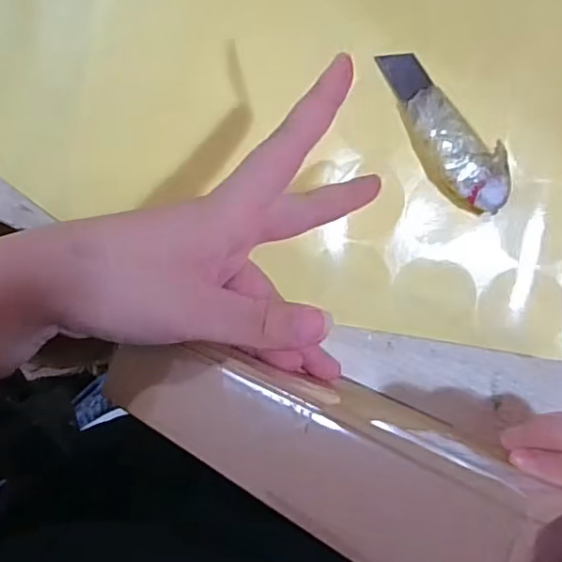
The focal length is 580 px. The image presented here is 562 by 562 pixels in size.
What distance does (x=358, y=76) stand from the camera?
1.111 feet

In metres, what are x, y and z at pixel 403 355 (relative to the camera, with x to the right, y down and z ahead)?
(0.064, 0.043, 0.359)

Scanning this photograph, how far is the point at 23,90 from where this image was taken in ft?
1.039

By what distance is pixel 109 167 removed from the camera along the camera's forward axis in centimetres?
32.3

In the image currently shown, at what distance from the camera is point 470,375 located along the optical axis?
365 mm

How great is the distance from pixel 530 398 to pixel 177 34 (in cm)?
28.3

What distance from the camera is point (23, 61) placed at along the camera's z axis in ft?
1.034

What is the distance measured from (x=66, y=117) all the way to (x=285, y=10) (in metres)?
0.136

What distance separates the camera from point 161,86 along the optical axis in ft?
1.062

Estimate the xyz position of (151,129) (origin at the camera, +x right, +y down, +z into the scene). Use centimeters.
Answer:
(-7.6, -8.7, 32.4)

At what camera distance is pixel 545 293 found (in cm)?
35.7

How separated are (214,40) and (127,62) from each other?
51 mm

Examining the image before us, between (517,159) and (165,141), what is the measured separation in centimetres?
18.9

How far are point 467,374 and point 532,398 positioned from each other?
0.035 m

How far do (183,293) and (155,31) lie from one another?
185 millimetres

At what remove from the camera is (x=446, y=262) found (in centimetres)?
34.8

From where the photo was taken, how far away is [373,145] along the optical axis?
34.0 centimetres

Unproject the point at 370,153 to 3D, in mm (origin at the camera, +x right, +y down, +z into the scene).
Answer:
(43, -70, 339)
